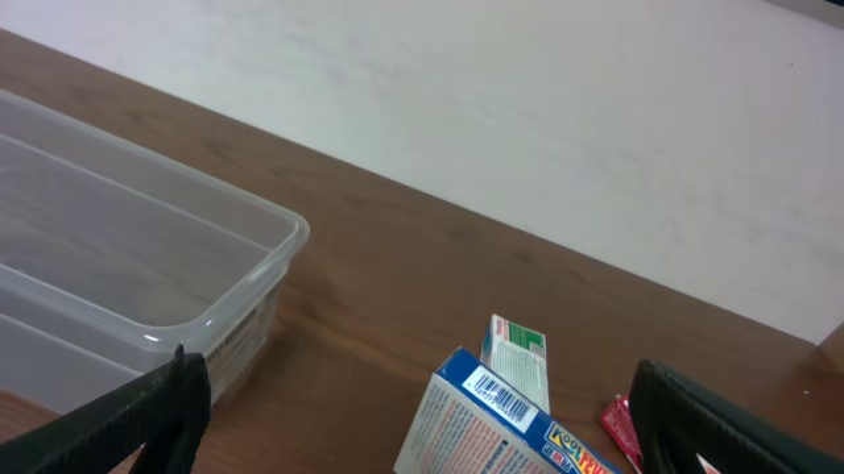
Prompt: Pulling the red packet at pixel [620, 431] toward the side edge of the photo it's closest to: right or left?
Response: right

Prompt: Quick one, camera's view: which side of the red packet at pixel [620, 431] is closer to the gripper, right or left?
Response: left

